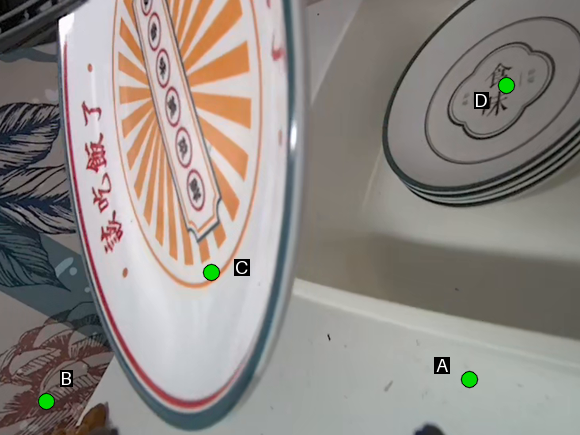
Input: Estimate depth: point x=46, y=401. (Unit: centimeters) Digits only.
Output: 73.3
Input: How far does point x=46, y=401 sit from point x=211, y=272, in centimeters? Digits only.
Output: 69.3
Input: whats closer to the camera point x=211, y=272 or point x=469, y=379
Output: point x=211, y=272
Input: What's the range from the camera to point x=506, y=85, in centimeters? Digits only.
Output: 36.8
